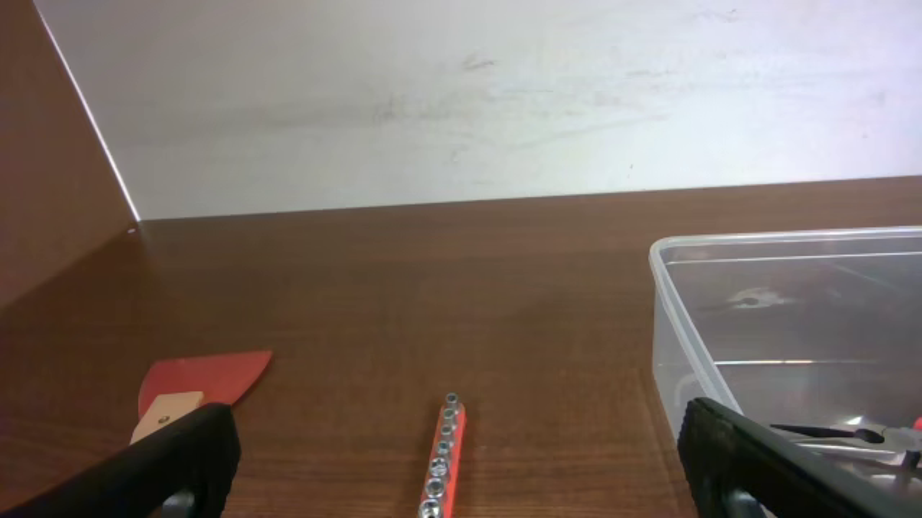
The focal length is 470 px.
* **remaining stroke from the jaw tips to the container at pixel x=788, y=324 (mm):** 196
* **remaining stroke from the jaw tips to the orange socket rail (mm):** 138
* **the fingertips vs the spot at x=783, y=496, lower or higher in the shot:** higher
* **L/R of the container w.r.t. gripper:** right
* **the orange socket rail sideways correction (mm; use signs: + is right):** -7
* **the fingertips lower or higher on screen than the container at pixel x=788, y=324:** lower
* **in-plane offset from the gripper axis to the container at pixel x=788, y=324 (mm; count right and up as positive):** (224, -107)
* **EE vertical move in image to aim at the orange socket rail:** down
